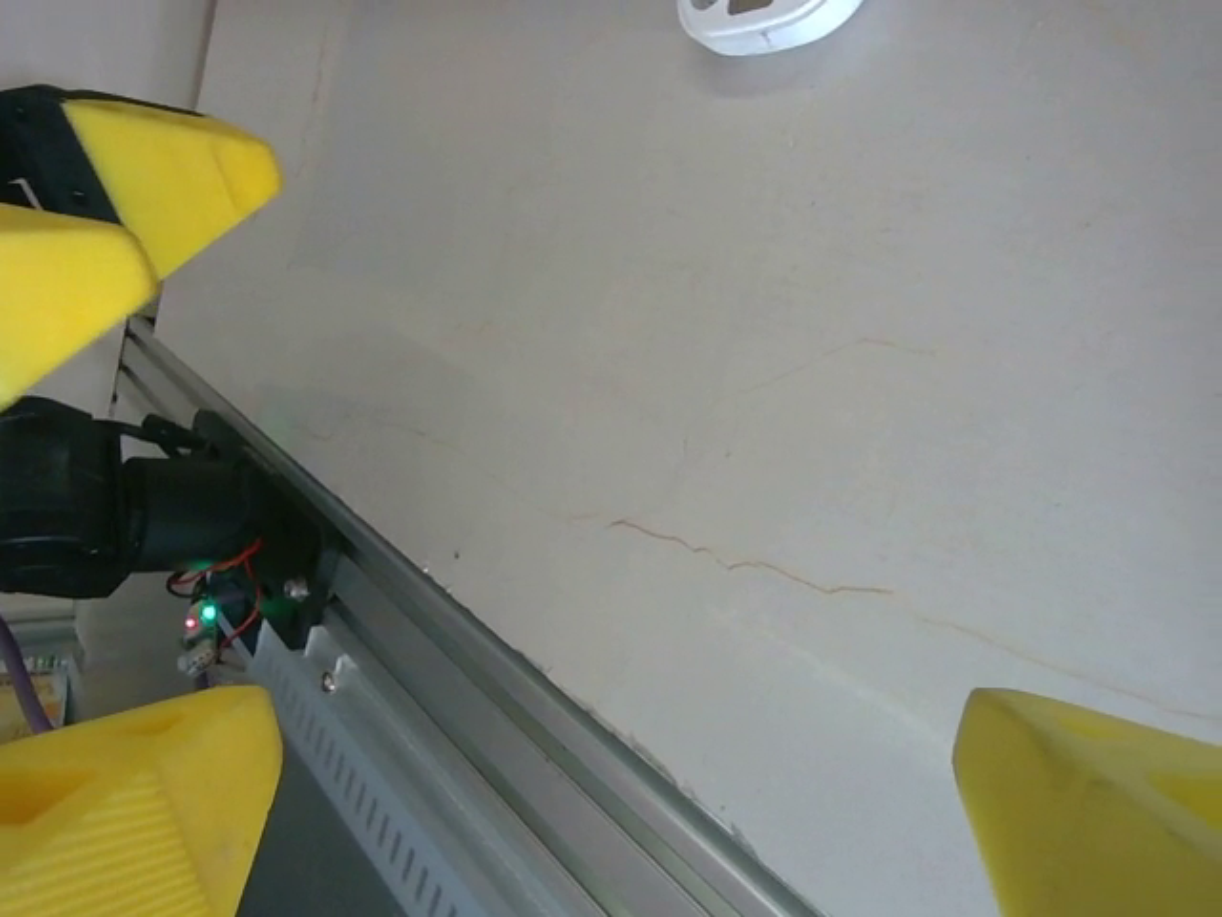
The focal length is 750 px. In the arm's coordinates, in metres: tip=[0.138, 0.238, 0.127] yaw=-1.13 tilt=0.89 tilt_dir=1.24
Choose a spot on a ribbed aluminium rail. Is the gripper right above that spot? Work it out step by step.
Ribbed aluminium rail: pixel (440, 707)
Going straight down, the gripper lands at: (936, 636)
Error right in the picture: about -0.202 m
Error up in the picture: about -0.047 m
Picture right, in the arm's axes = (cos(yaw), sin(yaw)) = (cos(-1.13), sin(-1.13)) = (0.427, -0.904)
Picture up, in the arm's axes = (-sin(yaw), cos(yaw)) = (0.904, 0.427)
Move = error right * picture right + error up * picture up = -0.202 * (0.427, -0.904) + (-0.047) * (0.904, 0.427) = (-0.129, 0.163) m
Target = tip + move = (0.138, 0.238) + (-0.129, 0.163) = (0.009, 0.401) m
Distance to move = sqrt((-0.129)^2 + 0.163^2) = 0.208 m
Lined up (within 0.02 m)? 0.208 >= 0.02, so no
